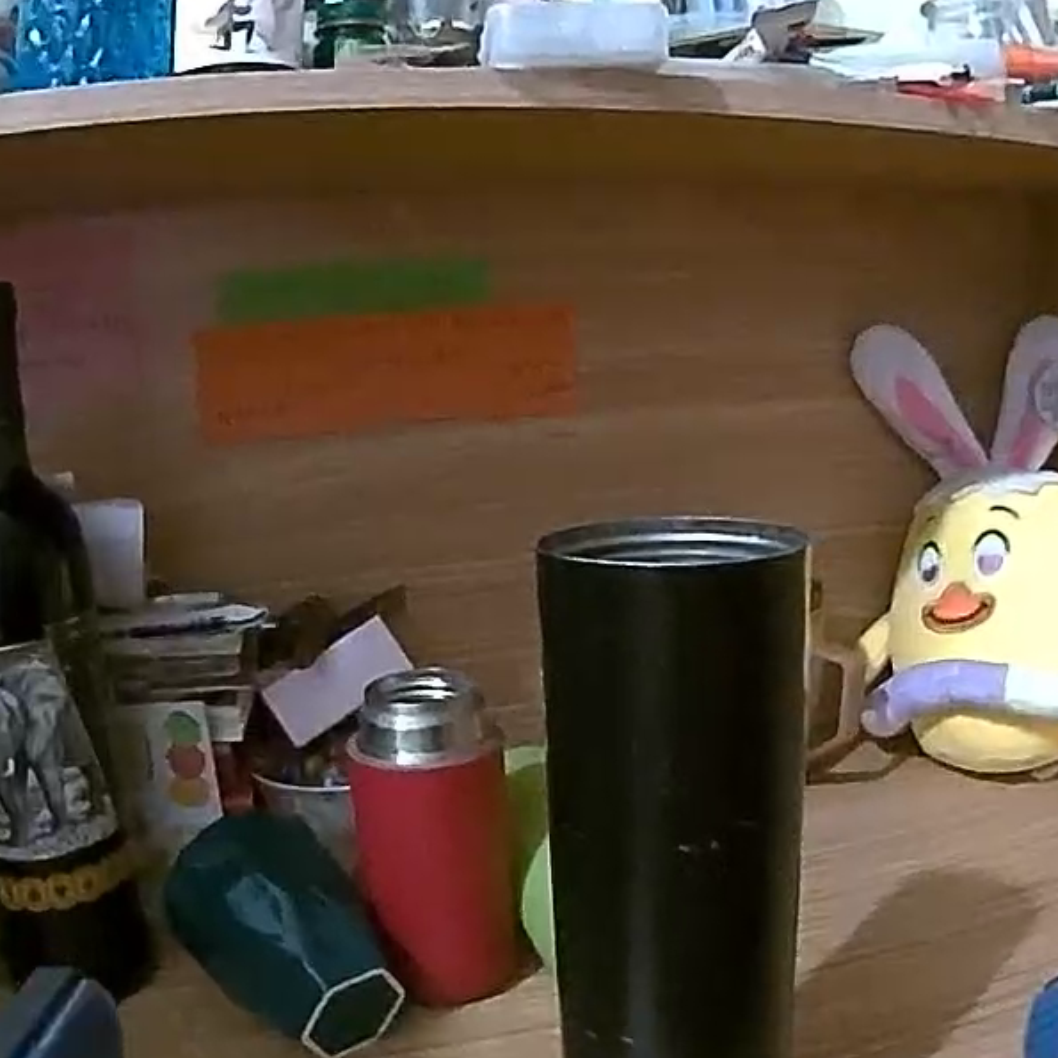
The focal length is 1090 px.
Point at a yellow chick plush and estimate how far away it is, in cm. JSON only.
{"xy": [1014, 630], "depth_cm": 56.7}
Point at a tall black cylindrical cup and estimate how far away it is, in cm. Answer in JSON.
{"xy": [671, 879], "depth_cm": 24.4}
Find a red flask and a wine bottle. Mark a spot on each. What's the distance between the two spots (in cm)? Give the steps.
Red flask: pixel (427, 834), depth ≈ 40.1 cm
Wine bottle: pixel (27, 657), depth ≈ 37.1 cm
Difference in the image plane ≈ 16.3 cm
Depth difference = 40.1 − 37.1 = 3.0 cm
Straight-line distance = √(difference in the image plane² + depth difference²) = √(16.3² + 3.0²) = 16.6 cm
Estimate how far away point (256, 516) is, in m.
0.576
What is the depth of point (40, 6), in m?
0.318
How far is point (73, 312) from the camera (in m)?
0.515
